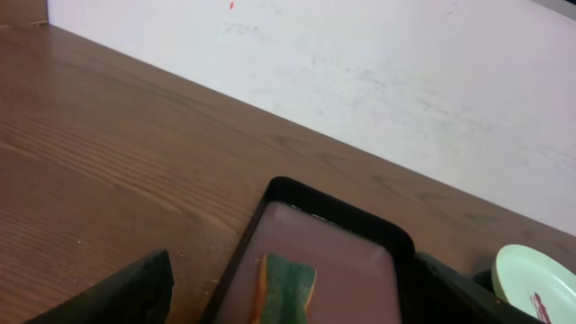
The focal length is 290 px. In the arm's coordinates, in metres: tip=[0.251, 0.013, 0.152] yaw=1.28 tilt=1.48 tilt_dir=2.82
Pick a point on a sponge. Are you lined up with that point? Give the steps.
Sponge: at (288, 283)
Spot straight below the gripper: below the picture
Offset right in the picture ≈ 0.051 m
Offset up in the picture ≈ 0.096 m
Picture right, in the arm's axes = (cos(yaw), sin(yaw)) = (cos(1.28), sin(1.28)) = (0.287, 0.958)
Picture up, in the arm's axes = (-sin(yaw), cos(yaw)) = (-0.958, 0.287)
Move = offset right · picture right + offset up · picture up = 0.051 · (0.287, 0.958) + 0.096 · (-0.958, 0.287) = (-0.077, 0.076) m
New position = tip + move = (0.251, 0.013) + (-0.077, 0.076) = (0.174, 0.089) m
Length of the move = √((-0.077)² + 0.076²) = 0.108 m
Lined up (within 0.02 m)? 0.108 ≥ 0.02, so no
